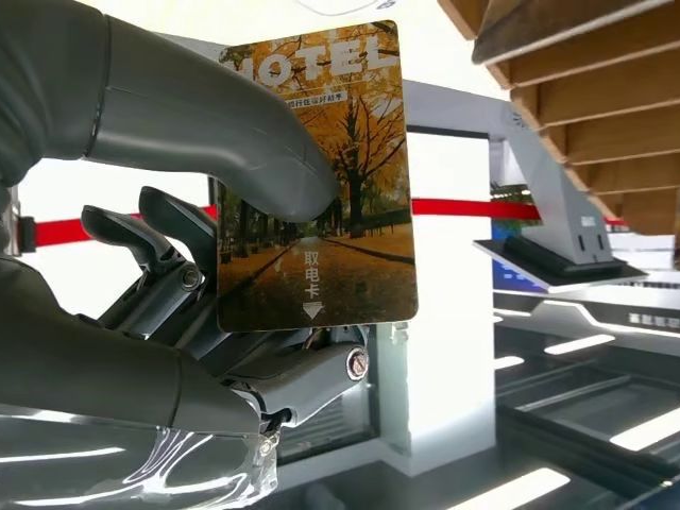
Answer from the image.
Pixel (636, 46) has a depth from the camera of 12cm.
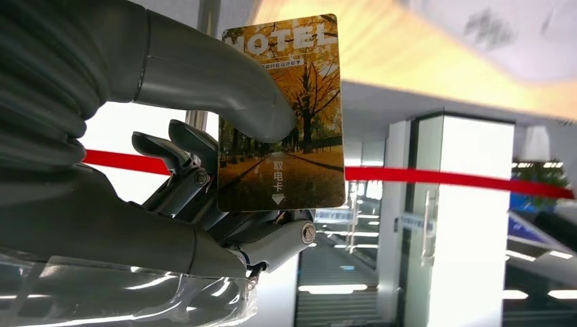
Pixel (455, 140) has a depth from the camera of 310cm.
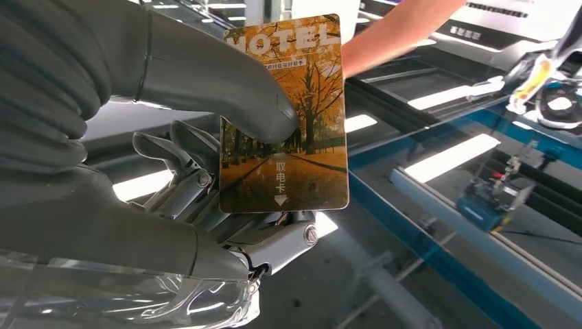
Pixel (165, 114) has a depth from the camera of 320cm.
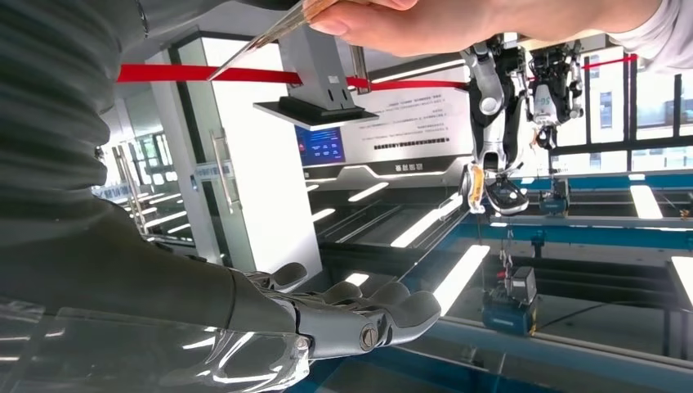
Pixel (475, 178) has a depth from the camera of 202cm.
